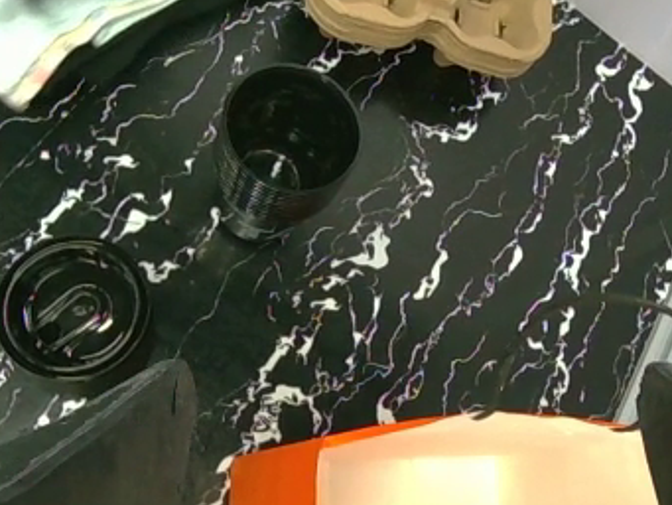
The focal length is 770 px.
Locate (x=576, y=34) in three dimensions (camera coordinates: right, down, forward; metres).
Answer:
(0.246, -0.223, 0.772)

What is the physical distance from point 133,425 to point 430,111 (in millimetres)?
609

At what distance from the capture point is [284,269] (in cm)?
62.0

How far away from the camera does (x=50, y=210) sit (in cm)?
58.8

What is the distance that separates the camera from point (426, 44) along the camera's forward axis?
2.357 ft

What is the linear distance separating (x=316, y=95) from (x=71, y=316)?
0.685 feet

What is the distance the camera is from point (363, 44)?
2.295ft

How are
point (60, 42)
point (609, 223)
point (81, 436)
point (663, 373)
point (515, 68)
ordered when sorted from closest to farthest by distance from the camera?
point (81, 436) → point (663, 373) → point (60, 42) → point (515, 68) → point (609, 223)

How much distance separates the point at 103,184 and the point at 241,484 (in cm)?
25.0

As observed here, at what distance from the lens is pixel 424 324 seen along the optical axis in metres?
0.637

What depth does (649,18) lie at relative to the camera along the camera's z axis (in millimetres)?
740

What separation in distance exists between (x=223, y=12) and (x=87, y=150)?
0.553 ft

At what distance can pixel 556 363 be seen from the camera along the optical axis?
0.658 meters

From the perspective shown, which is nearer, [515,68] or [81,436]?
[81,436]

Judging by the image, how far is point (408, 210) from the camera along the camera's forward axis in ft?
2.176

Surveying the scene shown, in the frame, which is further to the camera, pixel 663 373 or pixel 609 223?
pixel 609 223

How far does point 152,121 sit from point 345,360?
0.791ft

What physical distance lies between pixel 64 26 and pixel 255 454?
32.9 centimetres

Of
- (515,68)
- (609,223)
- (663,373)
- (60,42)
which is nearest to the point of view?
(663,373)

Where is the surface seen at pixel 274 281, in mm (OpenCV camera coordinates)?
(-46, 23, 615)

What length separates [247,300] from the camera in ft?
1.984

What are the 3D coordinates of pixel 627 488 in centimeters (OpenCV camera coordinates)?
(17.7, 14.3, 44.8)
